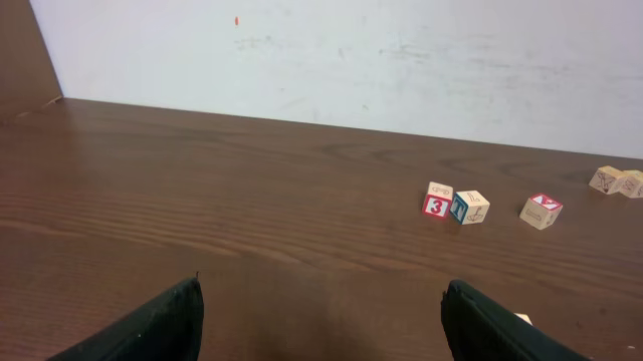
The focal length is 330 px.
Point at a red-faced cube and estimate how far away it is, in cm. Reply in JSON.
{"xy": [438, 199], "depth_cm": 38.5}
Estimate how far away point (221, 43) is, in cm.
53.6
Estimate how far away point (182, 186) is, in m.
0.413
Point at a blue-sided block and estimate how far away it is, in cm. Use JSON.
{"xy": [458, 207], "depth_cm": 38.7}
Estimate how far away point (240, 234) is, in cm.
34.9
